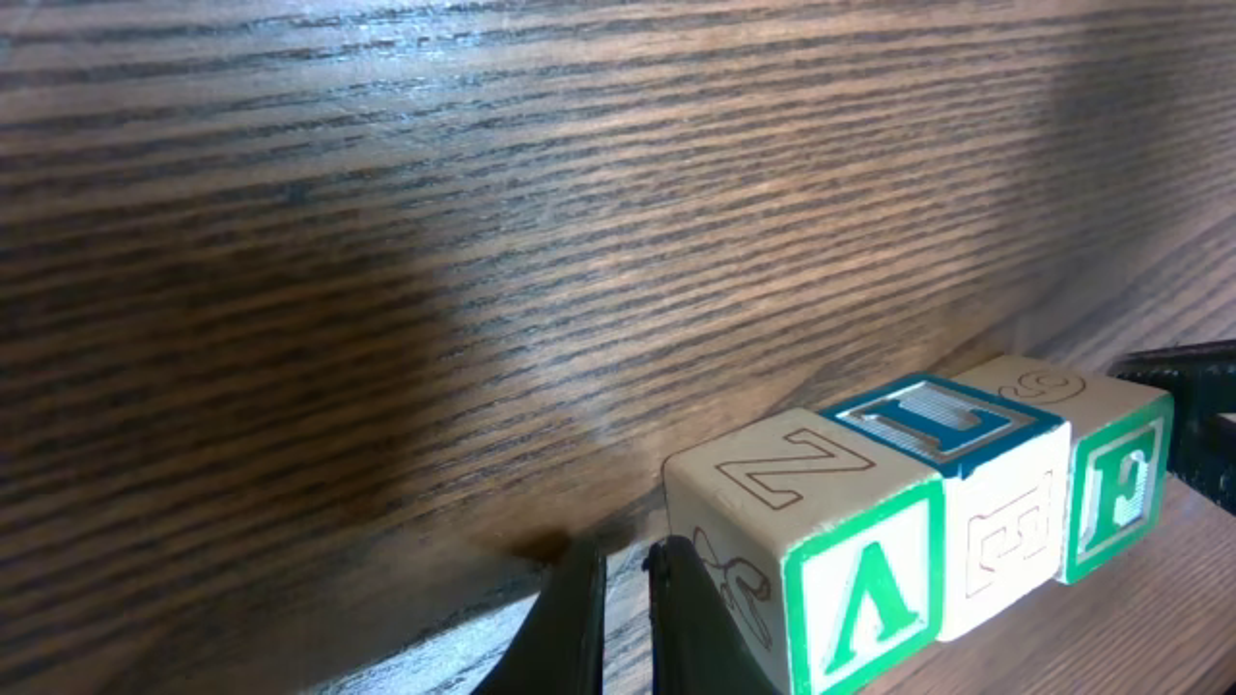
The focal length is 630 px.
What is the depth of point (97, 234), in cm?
6.5
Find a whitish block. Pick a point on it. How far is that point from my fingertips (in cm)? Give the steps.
Where the fingertips would meet: pixel (614, 571), depth ≈ 9.5 cm
Whitish block: pixel (993, 443), depth ≈ 9.8 cm
Forward = object depth - fingertip depth = 9.8 - 9.5 = 0.3 cm
Right of the fingertips ≈ 6.0 cm
Down from the fingertips ≈ -1.9 cm
Distance = √(forward² + right² + down²) = √(0.3² + 6.0² + (-1.9)²) = 6.3 cm
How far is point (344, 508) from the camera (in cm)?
8.3
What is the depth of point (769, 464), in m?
0.097
